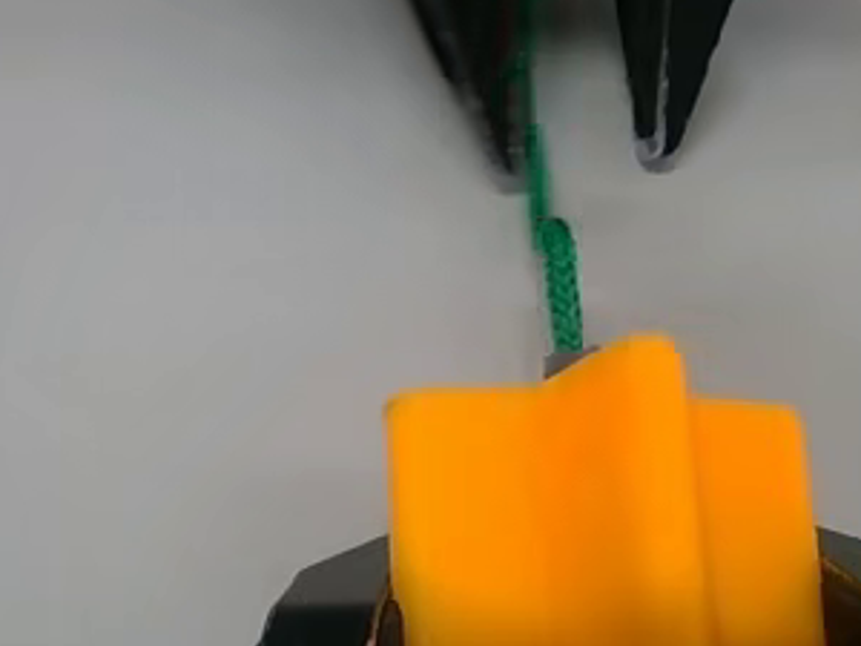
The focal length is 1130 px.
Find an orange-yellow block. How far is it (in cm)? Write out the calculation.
Position in the image: (601, 532)
Endpoints: (391, 581), (815, 550)
Apparent size = sqrt((815 - 391)**2 + (581 - 550)**2) = 425 px
Physical size ~ 3.1 cm
Depth = focal length * physical size / apparent size = 1130 * 3.1 / 425 = 8.2 cm
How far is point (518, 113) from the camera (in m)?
0.12
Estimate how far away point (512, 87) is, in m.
0.12
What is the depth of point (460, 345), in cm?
11.2
